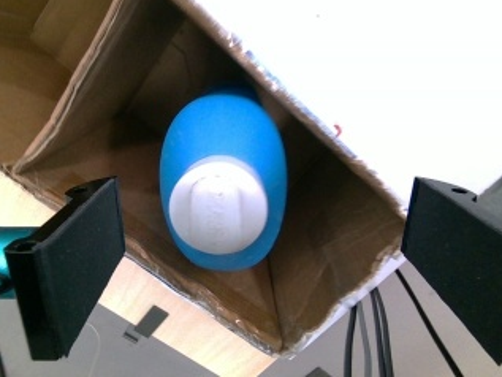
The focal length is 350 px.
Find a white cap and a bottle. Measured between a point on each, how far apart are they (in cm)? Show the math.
White cap: at (217, 198), depth ~ 10.8 cm
Bottle: at (222, 154), depth ~ 11.8 cm
Difference in the image plane ~ 1.5 cm
Depth difference = 11.8 - 10.8 = 1.0 cm
Total distance = sqrt(difference in the image plane**2 + depth difference**2) = sqrt(1.5**2 + 1.0**2) = 1.8 cm
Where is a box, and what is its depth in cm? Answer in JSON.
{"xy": [54, 79], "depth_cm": 24.5}
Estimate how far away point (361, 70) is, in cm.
28.1
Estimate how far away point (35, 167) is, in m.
0.146
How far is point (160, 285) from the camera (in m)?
0.371
